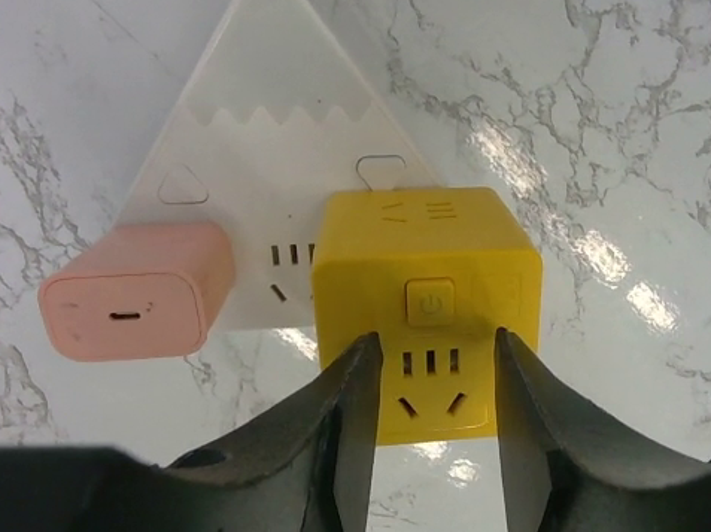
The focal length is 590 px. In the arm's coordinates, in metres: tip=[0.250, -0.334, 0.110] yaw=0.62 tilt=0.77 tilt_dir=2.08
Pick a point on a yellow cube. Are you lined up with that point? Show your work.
Yellow cube: at (427, 303)
Going straight down, the gripper lands at: (434, 344)
Error right in the picture ≈ -0.002 m
Error up in the picture ≈ 0.011 m
Picture right, in the arm's axes = (cos(yaw), sin(yaw)) = (cos(0.62), sin(0.62)) = (0.814, 0.581)
Picture up, in the arm's axes = (-sin(yaw), cos(yaw)) = (-0.581, 0.814)
Move = error right · picture right + error up · picture up = -0.002 · (0.814, 0.581) + 0.011 · (-0.581, 0.814) = (-0.008, 0.008) m
Target = tip + move = (0.250, -0.334) + (-0.008, 0.008) = (0.242, -0.326) m
Length of the move = √((-0.008)² + 0.008²) = 0.011 m
Lined up (within 0.02 m)? 0.011 < 0.02, so yes
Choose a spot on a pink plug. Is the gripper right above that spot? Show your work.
Pink plug: at (136, 310)
Going straight down, the gripper lands at: (434, 344)
Error right in the picture ≈ -0.080 m
Error up in the picture ≈ 0.008 m
Picture right, in the arm's axes = (cos(yaw), sin(yaw)) = (cos(0.62), sin(0.62)) = (0.814, 0.581)
Picture up, in the arm's axes = (-sin(yaw), cos(yaw)) = (-0.581, 0.814)
Move = error right · picture right + error up · picture up = -0.080 · (0.814, 0.581) + 0.008 · (-0.581, 0.814) = (-0.070, -0.040) m
Target = tip + move = (0.250, -0.334) + (-0.070, -0.040) = (0.180, -0.374) m
Length of the move = √((-0.070)² + (-0.040)²) = 0.081 m
Lined up (within 0.02 m)? 0.081 ≥ 0.02, so no
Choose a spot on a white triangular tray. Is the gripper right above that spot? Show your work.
White triangular tray: at (255, 79)
Going straight down, the gripper lands at: (434, 344)
Error right in the picture ≈ -0.051 m
Error up in the picture ≈ 0.075 m
Picture right, in the arm's axes = (cos(yaw), sin(yaw)) = (cos(0.62), sin(0.62)) = (0.814, 0.581)
Picture up, in the arm's axes = (-sin(yaw), cos(yaw)) = (-0.581, 0.814)
Move = error right · picture right + error up · picture up = -0.051 · (0.814, 0.581) + 0.075 · (-0.581, 0.814) = (-0.085, 0.031) m
Target = tip + move = (0.250, -0.334) + (-0.085, 0.031) = (0.165, -0.303) m
Length of the move = √((-0.085)² + 0.031²) = 0.090 m
Lined up (within 0.02 m)? 0.090 ≥ 0.02, so no
